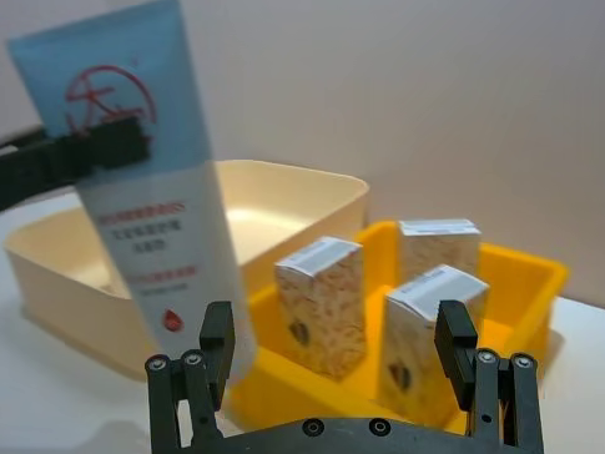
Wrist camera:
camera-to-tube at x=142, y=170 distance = 19.9 cm
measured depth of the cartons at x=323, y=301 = 33.9 cm
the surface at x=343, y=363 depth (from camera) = 37.2 cm
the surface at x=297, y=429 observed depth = 12.1 cm
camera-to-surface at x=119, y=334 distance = 37.7 cm
